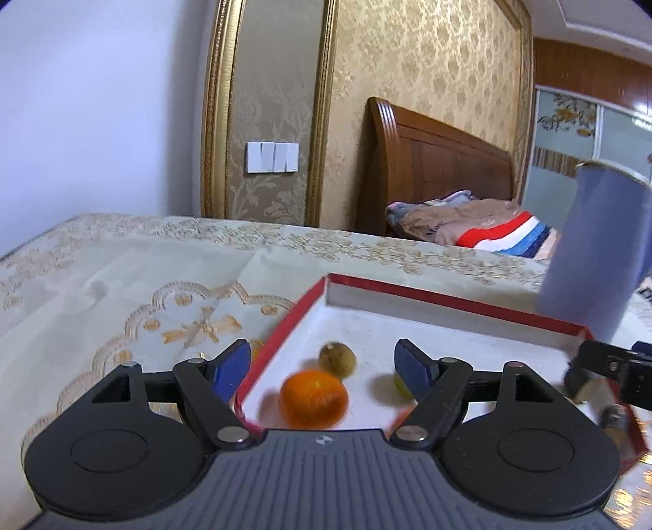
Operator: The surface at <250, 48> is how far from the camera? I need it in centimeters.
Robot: 66.2
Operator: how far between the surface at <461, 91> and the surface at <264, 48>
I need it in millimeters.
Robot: 1290
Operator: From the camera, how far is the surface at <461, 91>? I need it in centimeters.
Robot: 141.9
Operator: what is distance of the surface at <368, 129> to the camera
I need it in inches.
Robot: 43.3
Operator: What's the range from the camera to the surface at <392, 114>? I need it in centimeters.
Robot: 106.6
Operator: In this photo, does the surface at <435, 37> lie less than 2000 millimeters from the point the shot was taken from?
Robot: yes
